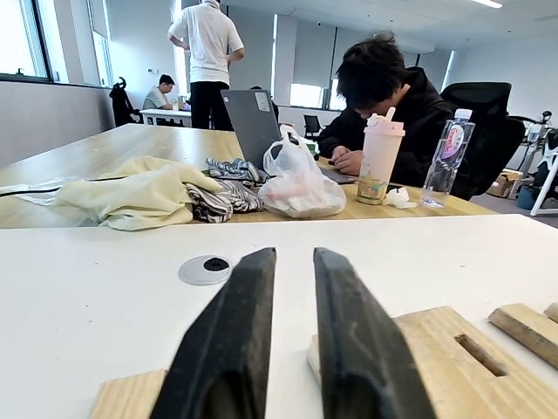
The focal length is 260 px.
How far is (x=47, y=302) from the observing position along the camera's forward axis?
0.768ft

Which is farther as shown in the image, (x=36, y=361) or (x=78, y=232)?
(x=78, y=232)

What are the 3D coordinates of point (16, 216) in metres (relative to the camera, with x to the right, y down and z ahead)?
(-0.388, -0.018, 0.375)

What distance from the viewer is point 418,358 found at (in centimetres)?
18.7

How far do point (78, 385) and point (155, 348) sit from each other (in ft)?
0.161

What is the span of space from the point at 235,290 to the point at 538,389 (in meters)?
0.222

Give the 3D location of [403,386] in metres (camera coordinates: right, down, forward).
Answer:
(0.021, 0.028, 0.048)

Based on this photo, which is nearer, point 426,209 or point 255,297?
point 255,297

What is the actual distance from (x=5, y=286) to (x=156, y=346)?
0.172 m

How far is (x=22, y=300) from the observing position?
9.14 inches

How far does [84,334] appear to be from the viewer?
0.208 m

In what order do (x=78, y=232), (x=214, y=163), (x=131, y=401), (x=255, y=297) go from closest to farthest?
(x=255, y=297) → (x=131, y=401) → (x=78, y=232) → (x=214, y=163)

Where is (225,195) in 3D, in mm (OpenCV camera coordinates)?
(-110, -61, 471)

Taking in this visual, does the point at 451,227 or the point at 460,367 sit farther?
the point at 451,227

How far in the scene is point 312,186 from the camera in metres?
0.503

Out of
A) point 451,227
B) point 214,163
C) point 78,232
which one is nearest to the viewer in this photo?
point 78,232

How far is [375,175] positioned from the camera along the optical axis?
600 millimetres

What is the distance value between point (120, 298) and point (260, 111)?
0.543 m

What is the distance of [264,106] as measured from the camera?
0.619m

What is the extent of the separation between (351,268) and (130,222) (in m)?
0.370

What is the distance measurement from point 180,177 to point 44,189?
27.6 centimetres

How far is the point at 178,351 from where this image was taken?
56mm

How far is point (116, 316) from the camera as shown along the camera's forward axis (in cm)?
22.8
